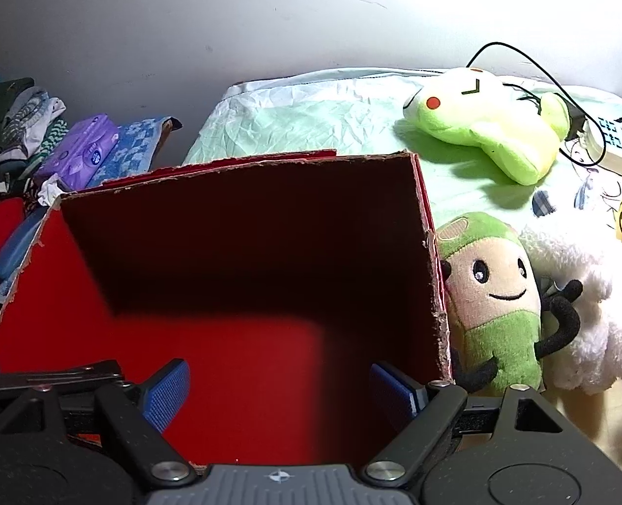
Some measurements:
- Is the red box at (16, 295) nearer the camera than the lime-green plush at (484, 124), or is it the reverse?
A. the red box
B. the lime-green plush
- A
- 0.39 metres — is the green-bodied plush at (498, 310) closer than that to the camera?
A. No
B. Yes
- B
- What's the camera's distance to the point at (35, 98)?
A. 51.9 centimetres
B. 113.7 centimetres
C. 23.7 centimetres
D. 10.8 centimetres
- A
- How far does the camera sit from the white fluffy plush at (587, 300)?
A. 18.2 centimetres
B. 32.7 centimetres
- A
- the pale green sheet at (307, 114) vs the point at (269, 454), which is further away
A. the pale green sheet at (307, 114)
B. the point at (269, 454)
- A
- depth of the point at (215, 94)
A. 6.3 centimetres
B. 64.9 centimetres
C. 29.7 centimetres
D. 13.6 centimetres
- B
